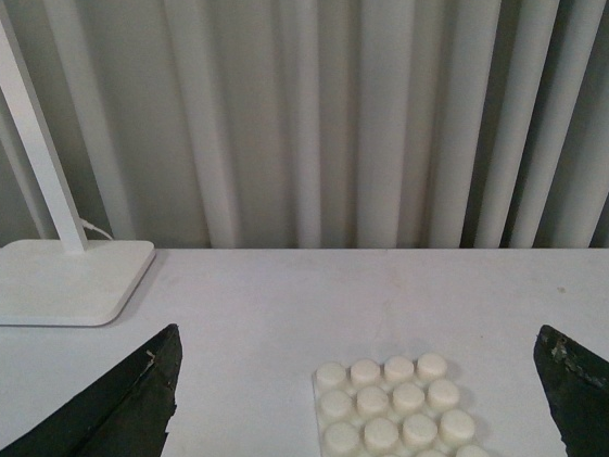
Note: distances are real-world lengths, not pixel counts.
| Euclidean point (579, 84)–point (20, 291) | 27.1 inches |
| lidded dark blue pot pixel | Not in this picture |
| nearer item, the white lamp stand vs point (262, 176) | The white lamp stand |
